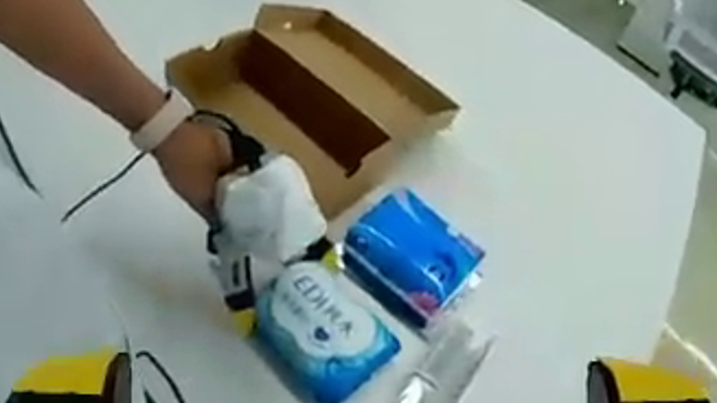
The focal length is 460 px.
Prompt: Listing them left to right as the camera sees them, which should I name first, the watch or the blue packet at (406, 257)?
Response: the watch

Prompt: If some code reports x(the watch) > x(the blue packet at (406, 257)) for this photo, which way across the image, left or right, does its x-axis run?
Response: left

